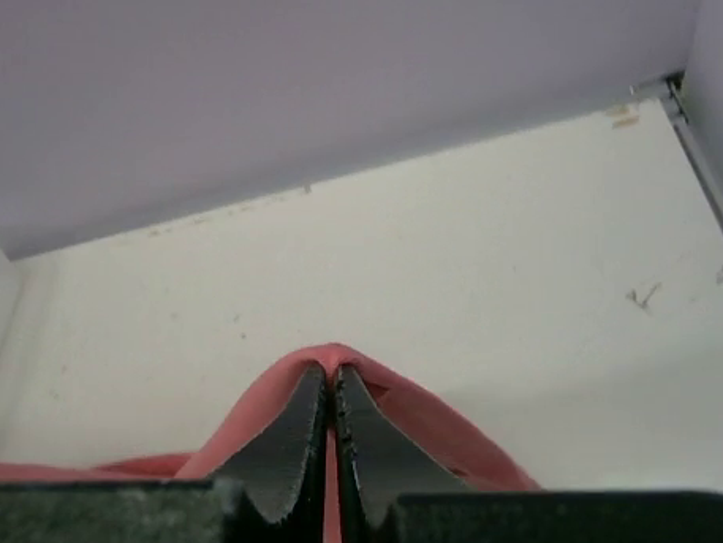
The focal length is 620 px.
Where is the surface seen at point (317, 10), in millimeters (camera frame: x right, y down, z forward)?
(-46, -271, 649)

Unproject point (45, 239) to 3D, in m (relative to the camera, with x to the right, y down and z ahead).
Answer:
(-0.473, -0.047, 0.909)

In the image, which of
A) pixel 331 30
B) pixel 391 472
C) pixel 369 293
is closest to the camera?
pixel 391 472

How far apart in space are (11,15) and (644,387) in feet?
2.363

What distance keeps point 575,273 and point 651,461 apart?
20.4 centimetres

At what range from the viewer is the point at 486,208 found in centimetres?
74.2

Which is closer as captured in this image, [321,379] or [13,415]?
[321,379]

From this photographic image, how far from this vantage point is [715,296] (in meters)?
0.613

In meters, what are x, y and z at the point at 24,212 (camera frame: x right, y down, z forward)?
(-0.476, -0.083, 0.858)

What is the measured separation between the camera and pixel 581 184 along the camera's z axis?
28.47 inches

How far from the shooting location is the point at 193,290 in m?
0.803

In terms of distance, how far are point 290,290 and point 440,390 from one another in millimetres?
228

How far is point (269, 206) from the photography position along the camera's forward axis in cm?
84.0

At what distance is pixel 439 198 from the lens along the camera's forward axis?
0.769 metres

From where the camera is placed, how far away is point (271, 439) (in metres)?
0.096

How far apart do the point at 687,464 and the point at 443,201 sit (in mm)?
382

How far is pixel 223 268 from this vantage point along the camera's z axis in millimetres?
808

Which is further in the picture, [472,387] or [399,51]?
[399,51]

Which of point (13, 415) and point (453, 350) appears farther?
point (13, 415)

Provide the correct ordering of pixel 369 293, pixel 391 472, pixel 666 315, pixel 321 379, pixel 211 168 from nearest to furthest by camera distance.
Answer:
pixel 391 472, pixel 321 379, pixel 666 315, pixel 369 293, pixel 211 168

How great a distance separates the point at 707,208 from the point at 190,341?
0.603m

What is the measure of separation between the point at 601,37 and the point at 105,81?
1.847 feet

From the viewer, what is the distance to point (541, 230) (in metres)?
0.706
